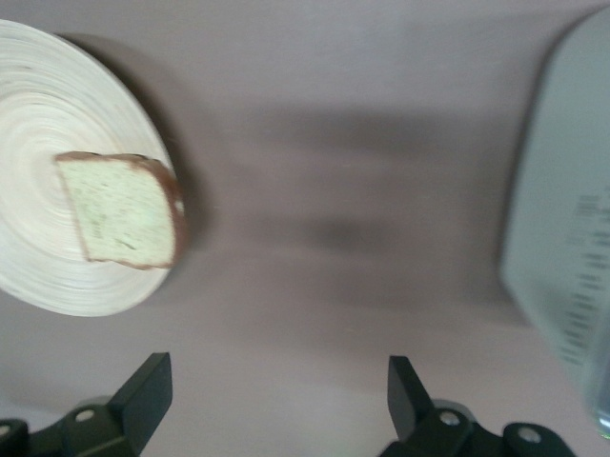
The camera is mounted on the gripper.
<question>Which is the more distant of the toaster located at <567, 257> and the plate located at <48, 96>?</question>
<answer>The plate is farther.</answer>
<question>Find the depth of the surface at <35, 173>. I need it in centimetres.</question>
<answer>I'd say 39.2cm.</answer>
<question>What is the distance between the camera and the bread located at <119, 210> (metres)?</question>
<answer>Approximately 0.361m.</answer>
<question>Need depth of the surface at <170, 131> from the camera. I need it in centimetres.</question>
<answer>Somewhere near 36.1cm.</answer>
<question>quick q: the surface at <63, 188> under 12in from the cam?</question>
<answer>No.</answer>
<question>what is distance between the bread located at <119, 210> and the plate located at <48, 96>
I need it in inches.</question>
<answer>The distance is about 5.0in.</answer>
